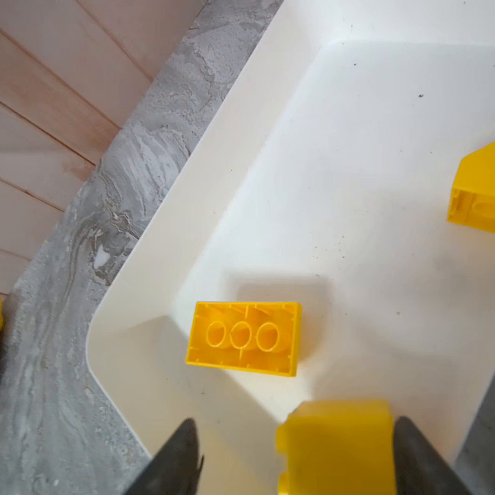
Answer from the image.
**Question:** If the white tray at 393,72 were pushed a little toward the left edge of the frame, would it get farther from the centre?
**Answer:** No

**Question:** With col = 1 - int(2 * x / width), which index would the white tray at 393,72 get, column 1 or column 0?
**Answer:** Column 0

